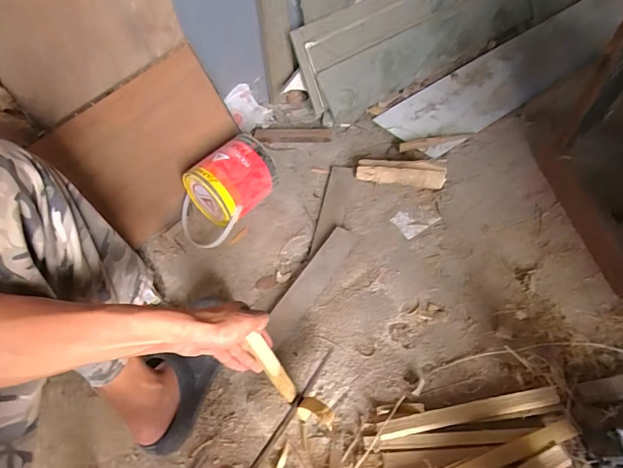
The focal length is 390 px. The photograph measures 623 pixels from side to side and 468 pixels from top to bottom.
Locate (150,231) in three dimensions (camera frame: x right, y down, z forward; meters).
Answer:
(-0.368, -0.005, 0.857)

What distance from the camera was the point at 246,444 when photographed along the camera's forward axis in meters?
0.637

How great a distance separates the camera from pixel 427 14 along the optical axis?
48.14 inches

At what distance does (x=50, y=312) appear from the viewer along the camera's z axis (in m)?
0.334

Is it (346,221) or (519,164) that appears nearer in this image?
(346,221)

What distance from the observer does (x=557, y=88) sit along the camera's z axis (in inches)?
46.46

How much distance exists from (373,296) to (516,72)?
89.0 centimetres

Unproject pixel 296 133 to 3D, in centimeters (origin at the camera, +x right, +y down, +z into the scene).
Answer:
(-4.4, -27.3, 105.7)

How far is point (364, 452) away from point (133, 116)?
74.9cm

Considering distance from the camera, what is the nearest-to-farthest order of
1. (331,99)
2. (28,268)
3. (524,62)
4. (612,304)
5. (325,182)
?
(28,268) < (612,304) < (325,182) < (331,99) < (524,62)

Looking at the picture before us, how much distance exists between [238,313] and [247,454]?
0.331 metres

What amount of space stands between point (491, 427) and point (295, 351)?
1.063 ft

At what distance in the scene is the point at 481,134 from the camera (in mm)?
1060

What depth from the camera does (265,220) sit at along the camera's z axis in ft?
2.936

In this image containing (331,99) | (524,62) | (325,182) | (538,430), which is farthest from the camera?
(524,62)

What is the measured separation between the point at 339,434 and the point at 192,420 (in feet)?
0.791

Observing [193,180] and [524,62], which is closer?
[193,180]

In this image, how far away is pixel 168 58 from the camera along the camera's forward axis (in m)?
0.803

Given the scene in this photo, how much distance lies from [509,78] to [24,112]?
1.240m

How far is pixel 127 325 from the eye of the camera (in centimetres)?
37.4

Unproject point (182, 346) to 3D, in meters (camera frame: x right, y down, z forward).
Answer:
(-0.142, 0.123, 0.414)

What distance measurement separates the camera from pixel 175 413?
0.613 metres

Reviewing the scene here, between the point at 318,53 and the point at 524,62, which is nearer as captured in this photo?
the point at 318,53
